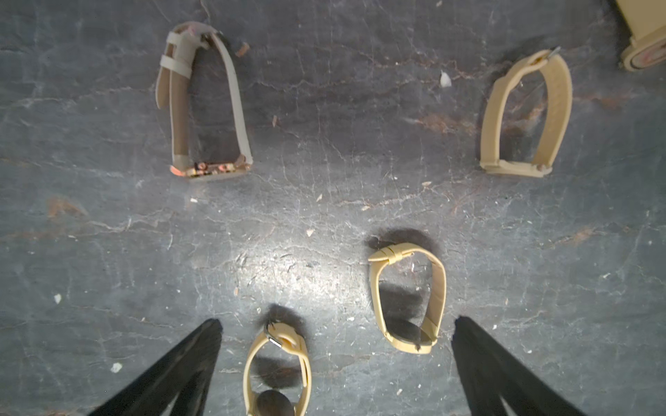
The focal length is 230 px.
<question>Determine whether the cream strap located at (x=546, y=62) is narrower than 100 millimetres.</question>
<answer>Yes.</answer>
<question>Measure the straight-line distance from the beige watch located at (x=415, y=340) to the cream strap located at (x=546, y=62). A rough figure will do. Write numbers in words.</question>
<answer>One hundred eighty-eight millimetres.</answer>
